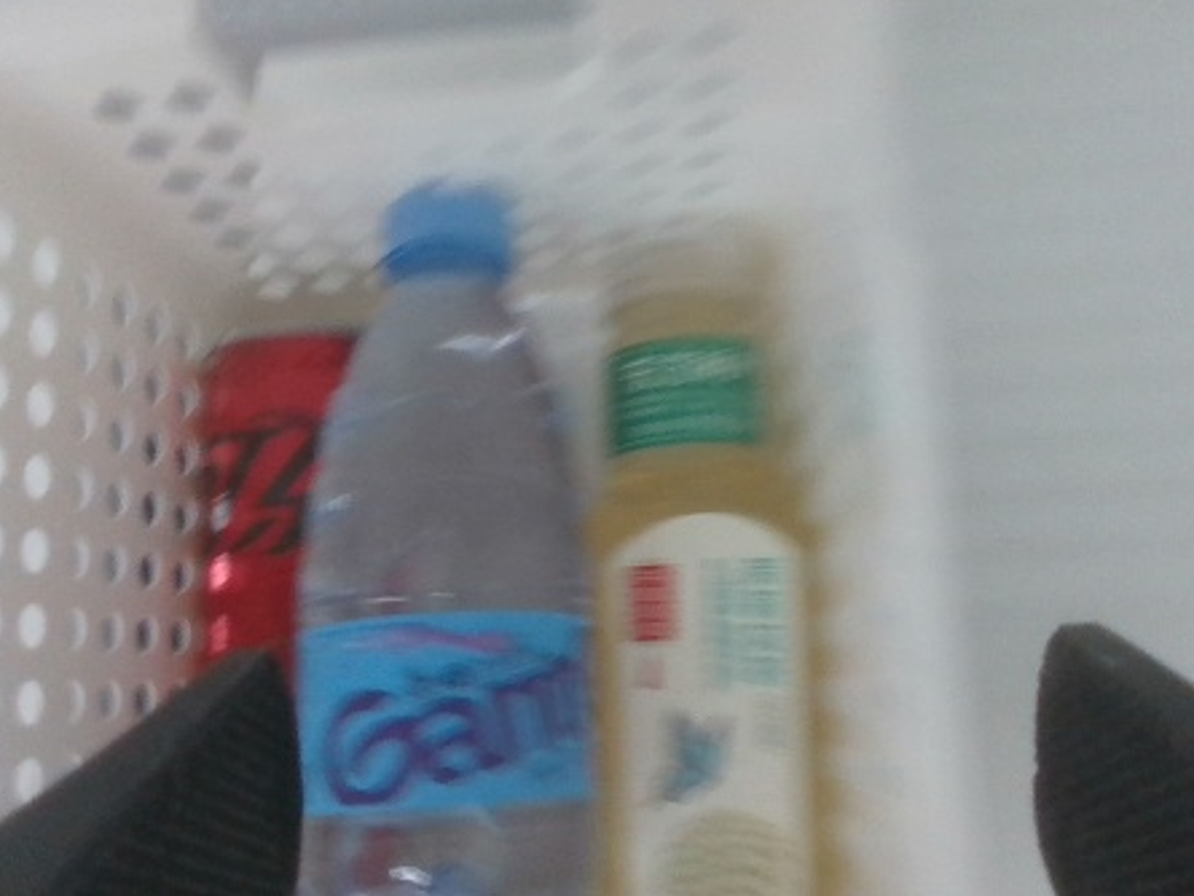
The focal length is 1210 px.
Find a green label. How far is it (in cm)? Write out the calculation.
Position in the image: (682, 379)
Edge pixels: (610, 399), (757, 387)
Size in the image = √((757 - 610)² + (399 - 387)²) = 147 px
Real size ≈ 3.5 cm
Distance from the camera = focal length · real size / size in the image = 1210 · 3.5 / 147 = 28.8 cm
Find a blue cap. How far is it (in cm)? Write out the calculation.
Position in the image: (449, 226)
Edge pixels: (387, 232), (511, 232)
Size in the image = 511 - 387 = 124 px
Real size ≈ 2.8 cm
Distance from the camera = focal length · real size / size in the image = 1210 · 2.8 / 124 = 27.3 cm
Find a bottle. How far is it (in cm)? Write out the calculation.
Position in the image: (444, 591)
Edge pixels: (307, 544), (581, 540)
Size in the image = √((581 - 307)² + (544 - 540)²) = 274 px
Real size ≈ 5.6 cm
Distance from the camera = focal length · real size / size in the image = 1210 · 5.6 / 274 = 24.7 cm
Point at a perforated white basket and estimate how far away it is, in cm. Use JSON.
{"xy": [162, 156], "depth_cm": 27.0}
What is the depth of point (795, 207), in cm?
29.9
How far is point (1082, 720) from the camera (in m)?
0.107
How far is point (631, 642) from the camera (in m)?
0.262
